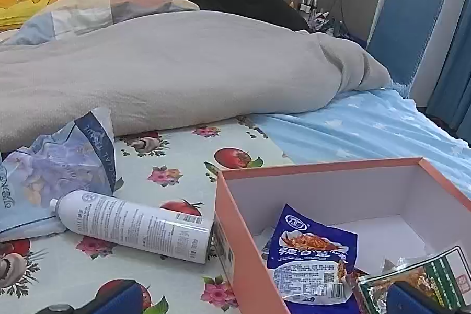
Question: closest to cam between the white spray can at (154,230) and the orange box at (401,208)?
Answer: the white spray can

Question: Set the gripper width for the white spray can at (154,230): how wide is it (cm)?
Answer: 5.5 cm

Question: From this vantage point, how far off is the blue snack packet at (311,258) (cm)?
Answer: 46.4 cm

